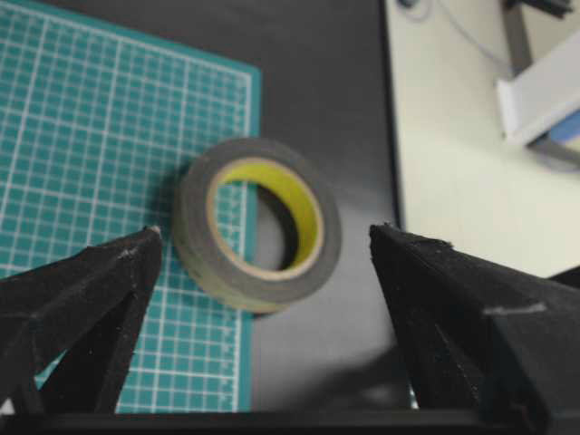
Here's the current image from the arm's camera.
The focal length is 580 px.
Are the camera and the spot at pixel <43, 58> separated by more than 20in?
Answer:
no
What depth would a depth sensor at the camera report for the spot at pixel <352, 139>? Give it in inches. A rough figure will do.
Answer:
19in
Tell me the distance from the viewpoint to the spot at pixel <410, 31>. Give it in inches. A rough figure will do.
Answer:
70in
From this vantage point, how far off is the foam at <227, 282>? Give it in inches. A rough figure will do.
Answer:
14in
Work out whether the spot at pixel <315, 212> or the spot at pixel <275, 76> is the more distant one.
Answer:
the spot at pixel <275, 76>
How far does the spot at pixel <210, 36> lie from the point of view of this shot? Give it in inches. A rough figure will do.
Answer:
18in
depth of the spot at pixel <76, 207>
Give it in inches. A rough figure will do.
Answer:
14in
